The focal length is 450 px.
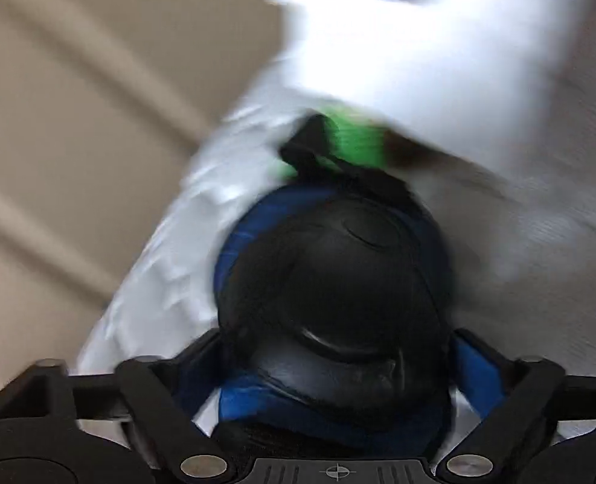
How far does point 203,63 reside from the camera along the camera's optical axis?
1.356 ft

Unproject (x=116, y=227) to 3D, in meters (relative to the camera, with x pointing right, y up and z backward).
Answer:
(-0.178, 0.013, -0.415)

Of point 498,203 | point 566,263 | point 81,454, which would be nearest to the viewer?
point 81,454

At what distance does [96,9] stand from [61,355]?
1.118 feet

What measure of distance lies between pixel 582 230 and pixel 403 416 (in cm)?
8.4

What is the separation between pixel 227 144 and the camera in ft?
1.150

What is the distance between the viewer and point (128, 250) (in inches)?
16.70

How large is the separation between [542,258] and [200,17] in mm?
391

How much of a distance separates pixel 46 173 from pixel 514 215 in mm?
387

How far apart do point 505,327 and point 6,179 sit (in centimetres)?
41.2

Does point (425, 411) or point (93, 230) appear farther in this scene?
point (93, 230)

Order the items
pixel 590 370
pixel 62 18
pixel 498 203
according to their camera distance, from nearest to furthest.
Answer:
pixel 590 370
pixel 498 203
pixel 62 18

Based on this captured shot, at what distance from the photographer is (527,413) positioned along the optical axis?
0.232 feet

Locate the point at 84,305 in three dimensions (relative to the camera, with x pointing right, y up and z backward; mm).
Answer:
(-216, -65, -414)

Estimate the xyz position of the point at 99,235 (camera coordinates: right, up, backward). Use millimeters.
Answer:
(-193, 6, -409)

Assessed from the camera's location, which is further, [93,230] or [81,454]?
[93,230]

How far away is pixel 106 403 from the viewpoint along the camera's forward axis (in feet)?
0.280

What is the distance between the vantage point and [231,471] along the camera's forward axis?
6.3 cm

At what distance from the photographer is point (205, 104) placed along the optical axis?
0.425 metres

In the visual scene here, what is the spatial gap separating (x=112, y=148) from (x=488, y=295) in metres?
0.364

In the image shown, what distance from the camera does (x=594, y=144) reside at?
0.136 metres

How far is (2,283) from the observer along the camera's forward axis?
0.369m

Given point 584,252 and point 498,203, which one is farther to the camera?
point 498,203
